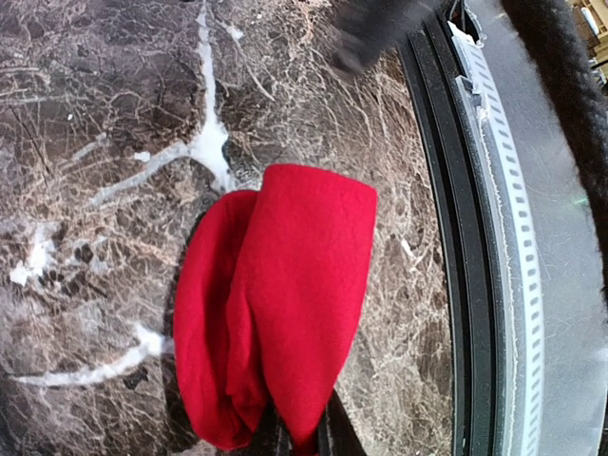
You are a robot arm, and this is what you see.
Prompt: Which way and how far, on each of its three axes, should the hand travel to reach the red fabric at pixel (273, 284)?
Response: Left by 1 cm, then up by 4 cm, then forward by 0 cm.

